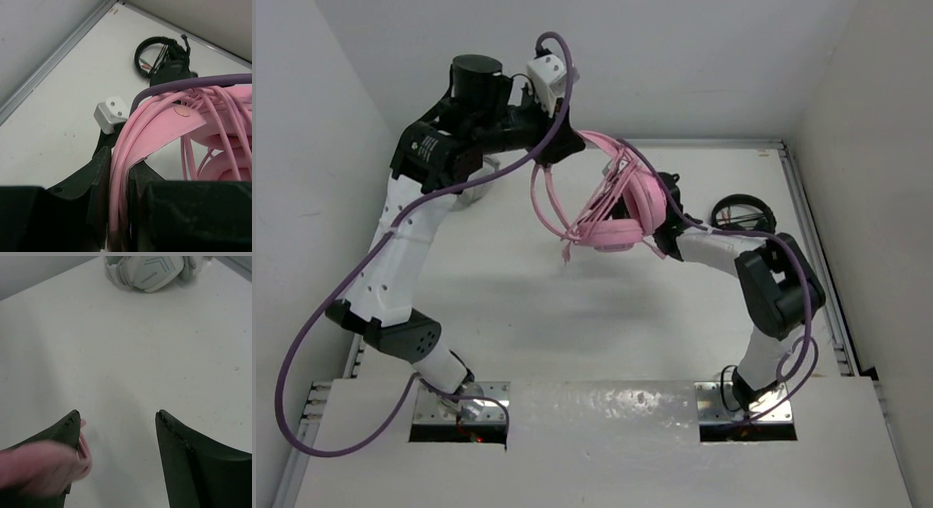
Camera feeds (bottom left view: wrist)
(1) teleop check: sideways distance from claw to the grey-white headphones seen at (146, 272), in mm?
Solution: Right 56 mm
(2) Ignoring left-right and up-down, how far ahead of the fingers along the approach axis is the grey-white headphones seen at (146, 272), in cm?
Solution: 34.4 cm
